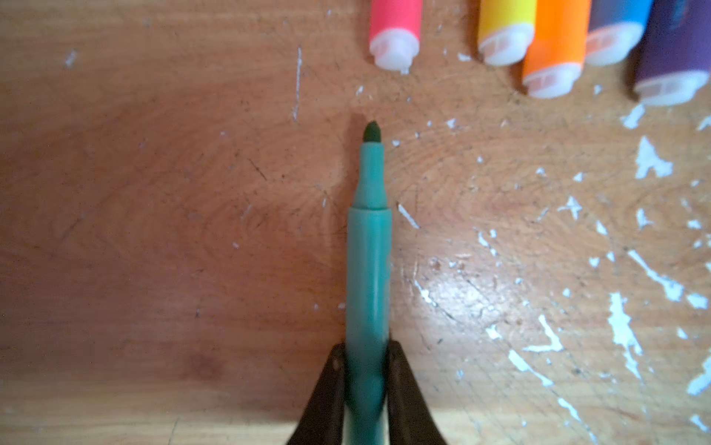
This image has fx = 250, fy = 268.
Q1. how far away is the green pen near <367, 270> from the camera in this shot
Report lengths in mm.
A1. Maybe 83 mm.

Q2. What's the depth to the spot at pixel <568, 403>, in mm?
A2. Roughly 104 mm.

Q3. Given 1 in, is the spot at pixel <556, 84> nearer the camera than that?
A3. No.

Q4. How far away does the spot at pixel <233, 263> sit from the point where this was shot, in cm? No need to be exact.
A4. Its depth is about 9 cm.

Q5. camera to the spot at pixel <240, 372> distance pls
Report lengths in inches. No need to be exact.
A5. Depth: 4 in.

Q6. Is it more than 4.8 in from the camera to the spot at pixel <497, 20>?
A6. No.

